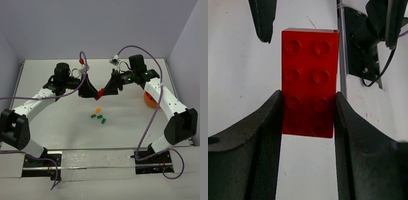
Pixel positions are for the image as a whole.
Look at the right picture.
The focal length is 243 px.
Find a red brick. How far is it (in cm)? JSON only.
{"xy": [310, 80], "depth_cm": 13.6}
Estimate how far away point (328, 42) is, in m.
0.131
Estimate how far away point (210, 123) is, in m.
0.343
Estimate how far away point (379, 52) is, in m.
0.634
